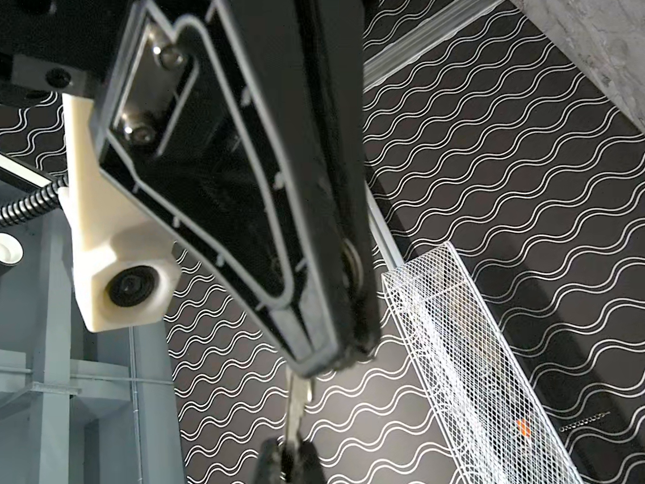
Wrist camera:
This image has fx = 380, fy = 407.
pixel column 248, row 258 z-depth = 8cm
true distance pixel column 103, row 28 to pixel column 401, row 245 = 67cm
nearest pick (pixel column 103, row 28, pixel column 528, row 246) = pixel column 103, row 28
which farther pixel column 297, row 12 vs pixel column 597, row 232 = pixel column 597, row 232
